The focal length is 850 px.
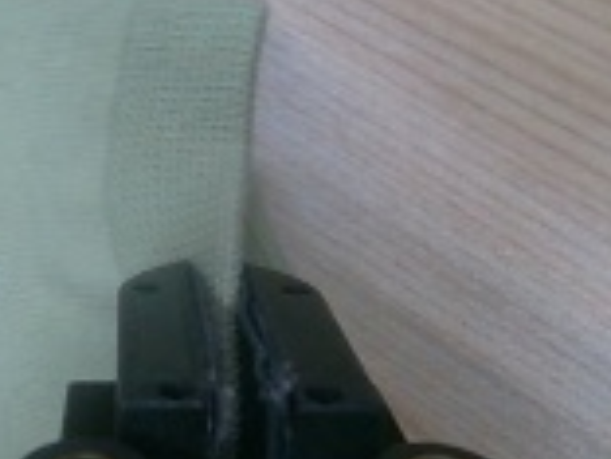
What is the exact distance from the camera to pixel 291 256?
0.445ft

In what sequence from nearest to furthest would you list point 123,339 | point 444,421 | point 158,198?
point 123,339
point 158,198
point 444,421

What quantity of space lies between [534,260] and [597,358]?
1.7 cm

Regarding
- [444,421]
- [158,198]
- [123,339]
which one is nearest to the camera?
[123,339]

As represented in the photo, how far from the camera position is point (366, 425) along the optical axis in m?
0.08

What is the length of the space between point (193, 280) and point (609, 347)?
6.9 centimetres

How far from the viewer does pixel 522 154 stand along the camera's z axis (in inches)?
5.63

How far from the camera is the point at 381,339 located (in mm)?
133

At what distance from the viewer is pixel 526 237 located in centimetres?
13.9

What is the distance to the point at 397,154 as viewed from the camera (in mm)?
142

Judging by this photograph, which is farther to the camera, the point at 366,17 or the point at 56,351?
the point at 366,17

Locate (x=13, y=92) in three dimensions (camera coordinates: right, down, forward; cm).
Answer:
(-4.0, -1.9, 11.4)

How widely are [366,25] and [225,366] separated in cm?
7.7

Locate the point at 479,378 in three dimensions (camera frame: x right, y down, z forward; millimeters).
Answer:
(25, 22, 132)

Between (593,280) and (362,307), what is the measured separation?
34 millimetres

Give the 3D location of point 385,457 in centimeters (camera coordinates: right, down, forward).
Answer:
(0.7, 2.0, 7.6)

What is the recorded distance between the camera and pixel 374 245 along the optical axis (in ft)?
0.45

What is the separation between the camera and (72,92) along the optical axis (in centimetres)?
11.2

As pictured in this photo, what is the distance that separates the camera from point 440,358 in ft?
0.44

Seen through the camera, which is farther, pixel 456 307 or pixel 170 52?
pixel 456 307
